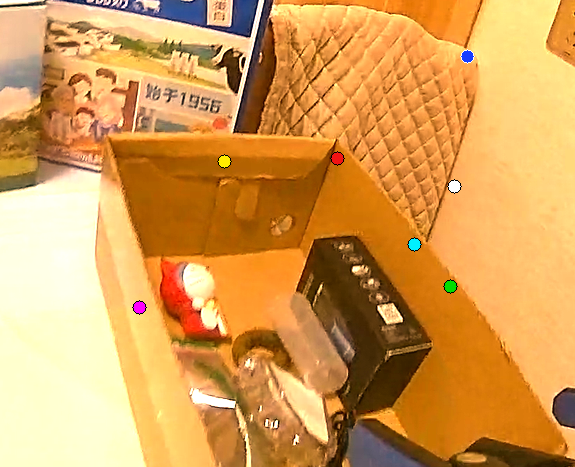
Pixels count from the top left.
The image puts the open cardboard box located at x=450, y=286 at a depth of 15.9 in.
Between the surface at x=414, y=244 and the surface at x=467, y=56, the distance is 21.8 in.
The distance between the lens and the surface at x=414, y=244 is 17.3 in.
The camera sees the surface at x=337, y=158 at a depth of 20.8 in.
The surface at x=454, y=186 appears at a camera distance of 38.4 in.
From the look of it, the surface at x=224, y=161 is 19.2 in from the camera.
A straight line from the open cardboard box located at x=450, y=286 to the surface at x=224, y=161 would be 8.4 in long.
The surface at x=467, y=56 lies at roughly 34.3 in from the camera.
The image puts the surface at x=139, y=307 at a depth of 13.2 in.
